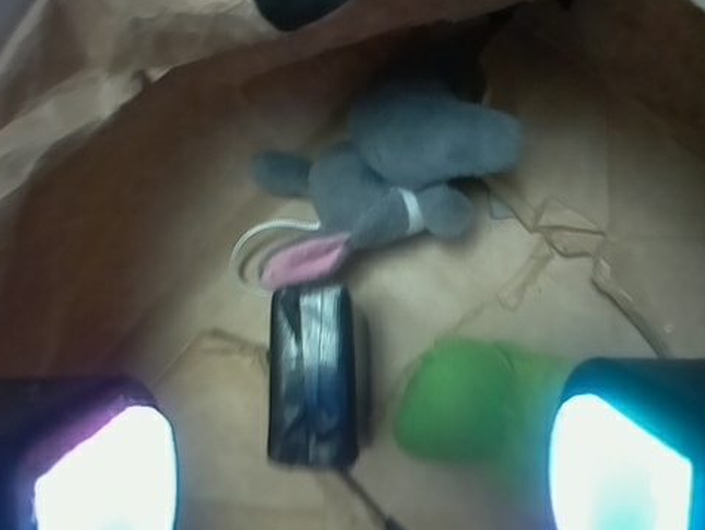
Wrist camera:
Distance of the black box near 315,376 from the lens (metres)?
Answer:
0.129m
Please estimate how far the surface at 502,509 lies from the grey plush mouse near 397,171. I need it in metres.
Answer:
0.110m
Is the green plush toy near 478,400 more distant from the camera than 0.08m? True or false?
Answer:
True
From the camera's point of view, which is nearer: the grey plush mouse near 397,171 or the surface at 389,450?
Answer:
The grey plush mouse near 397,171
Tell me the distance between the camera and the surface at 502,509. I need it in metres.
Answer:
0.154m
